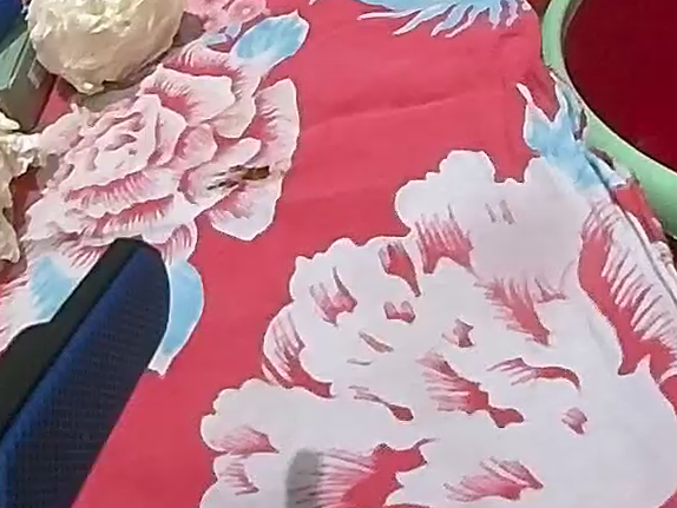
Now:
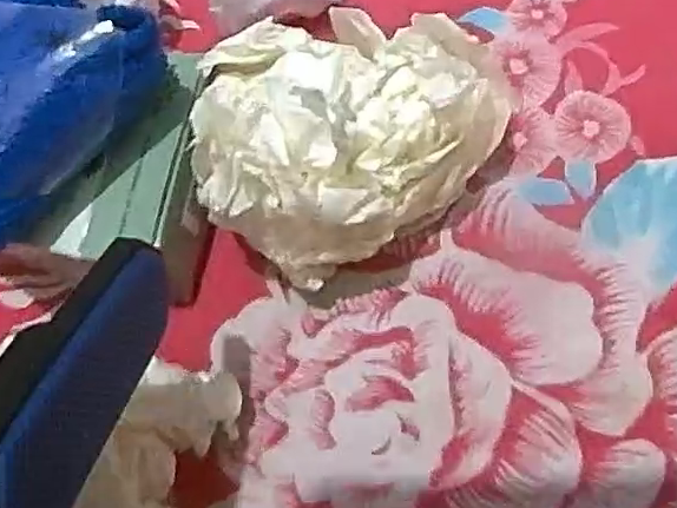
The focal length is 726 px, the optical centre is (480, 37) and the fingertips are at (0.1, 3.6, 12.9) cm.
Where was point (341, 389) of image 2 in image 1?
[102, 144]
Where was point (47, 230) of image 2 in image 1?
out of view
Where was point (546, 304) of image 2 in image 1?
[207, 87]
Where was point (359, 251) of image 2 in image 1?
[107, 62]
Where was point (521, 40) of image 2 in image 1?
out of view
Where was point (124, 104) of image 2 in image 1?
[0, 12]
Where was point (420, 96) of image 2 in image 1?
out of view
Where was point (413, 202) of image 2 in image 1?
[131, 33]
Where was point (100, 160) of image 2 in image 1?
out of view
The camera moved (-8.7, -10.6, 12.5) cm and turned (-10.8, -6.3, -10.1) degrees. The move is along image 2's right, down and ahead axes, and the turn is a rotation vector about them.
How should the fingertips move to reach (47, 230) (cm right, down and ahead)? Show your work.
Same point in image 1: out of view, so can't triangulate
Depth by eye ≈ 13.5 cm
Right of the camera ≈ -9.5 cm
Down from the camera ≈ 4.3 cm
Offset = (right, down, depth) - fingertips = (-9.5, 4.3, 13.5) - (0.1, 3.6, 12.9) = (-9.6, 0.7, 0.6) cm
Between the fingers? no
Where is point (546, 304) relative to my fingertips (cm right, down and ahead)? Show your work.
Same point in image 1: (207, 87)
Lens distortion: large, but it has little effect on this depth
Without the rotation = (207, 87) rotated by (10.8, 6.3, 10.1) degrees = (300, -90)
Parallax in y = -90 - 304 = -394 px
Pixels from centre = -90 - 37 = -127 px
Depth = (focal length × move down - pixels from centre × move ahead) / parallax = (726 × (-10.6) - (-127) × 12.5) / (-394) = (-7695.6 - (-1587.5)) / (-394) = -6108.1 / (-394) = 15.5 cm
Right of the camera ≈ 1.5 cm
Down from the camera ≈ 6.0 cm
Offset = (right, down, depth) - fingertips = (1.5, 6.0, 15.5) - (0.1, 3.6, 12.9) = (1.4, 2.4, 2.6) cm
Between the fingers? no
